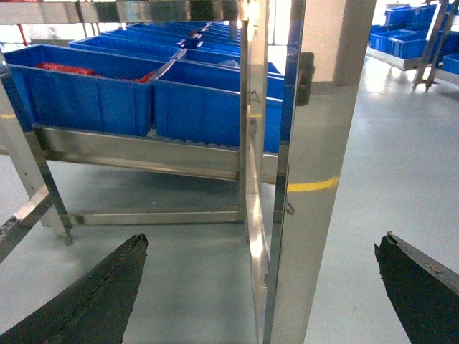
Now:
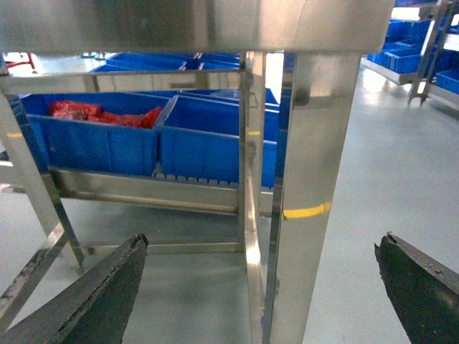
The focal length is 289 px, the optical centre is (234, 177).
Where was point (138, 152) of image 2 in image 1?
[130, 109]
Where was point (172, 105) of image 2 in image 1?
[168, 66]
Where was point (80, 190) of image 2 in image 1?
[68, 151]
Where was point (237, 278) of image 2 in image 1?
[238, 250]
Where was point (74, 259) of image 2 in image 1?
[61, 226]
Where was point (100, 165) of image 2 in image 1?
[89, 124]
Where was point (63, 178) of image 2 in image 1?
[49, 137]
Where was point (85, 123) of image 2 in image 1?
[72, 75]
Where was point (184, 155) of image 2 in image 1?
[181, 113]
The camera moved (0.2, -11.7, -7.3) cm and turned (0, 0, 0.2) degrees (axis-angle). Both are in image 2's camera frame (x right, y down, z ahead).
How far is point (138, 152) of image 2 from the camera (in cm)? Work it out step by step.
Same point in image 1: (130, 109)
Lens distortion: small
Without the rotation = (130, 109) rotated by (0, 0, -0.2) degrees = (130, 109)
Shift in y = 109 - 152 = -43 px
Pixels from centre = 109 - 177 = -68 px
Depth = (focal length · move down - pixels from centre · move ahead) / shift = (289 · (-11.7) - (-68) · (-7.3)) / (-43) = (-3381.3 - 496.4) / (-43) = -3877.7 / (-43) = 90.2 cm
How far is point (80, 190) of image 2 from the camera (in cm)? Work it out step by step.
Same point in image 1: (68, 151)
Lens distortion: small
Without the rotation = (68, 151) rotated by (0, 0, -0.2) degrees = (68, 152)
Shift in y = 152 - 190 = -38 px
Pixels from centre = 152 - 177 = -25 px
Depth = (focal length · move down - pixels from centre · move ahead) / shift = (289 · (-11.7) - (-25) · (-7.3)) / (-38) = (-3381.3 - 182.5) / (-38) = -3563.8 / (-38) = 93.8 cm
